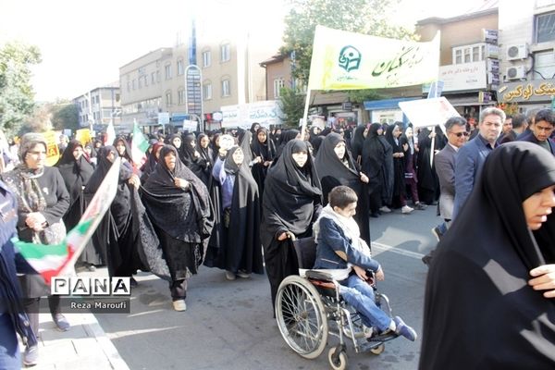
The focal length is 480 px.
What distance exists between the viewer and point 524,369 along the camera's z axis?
4.81 feet

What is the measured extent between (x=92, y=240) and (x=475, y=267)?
5.51m

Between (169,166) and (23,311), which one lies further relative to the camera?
(169,166)

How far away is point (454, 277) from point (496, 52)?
2048cm

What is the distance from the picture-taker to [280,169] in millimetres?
4586

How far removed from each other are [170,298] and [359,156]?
17.4ft

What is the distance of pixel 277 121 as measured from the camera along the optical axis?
87.9 ft

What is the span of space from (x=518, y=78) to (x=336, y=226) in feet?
59.6

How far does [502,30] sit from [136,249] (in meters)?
19.1

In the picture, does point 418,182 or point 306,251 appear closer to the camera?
point 306,251

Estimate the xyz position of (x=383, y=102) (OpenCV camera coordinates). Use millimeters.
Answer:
(4723, -3691, 21547)

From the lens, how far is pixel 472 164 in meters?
4.09

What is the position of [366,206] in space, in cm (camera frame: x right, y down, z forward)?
(105, 26, 569)

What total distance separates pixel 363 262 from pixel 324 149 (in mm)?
2493

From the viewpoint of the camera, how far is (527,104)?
59.8 ft

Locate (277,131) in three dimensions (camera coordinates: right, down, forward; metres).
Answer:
(-0.02, -1.79, 16.30)

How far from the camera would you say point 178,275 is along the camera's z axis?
4.82m

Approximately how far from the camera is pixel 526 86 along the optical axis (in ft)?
58.6

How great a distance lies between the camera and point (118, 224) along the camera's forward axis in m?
5.62

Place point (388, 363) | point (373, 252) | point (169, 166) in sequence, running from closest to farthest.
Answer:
1. point (388, 363)
2. point (169, 166)
3. point (373, 252)

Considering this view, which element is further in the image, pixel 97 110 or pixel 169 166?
pixel 97 110

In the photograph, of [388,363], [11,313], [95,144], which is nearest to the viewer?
[11,313]

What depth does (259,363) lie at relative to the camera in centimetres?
361
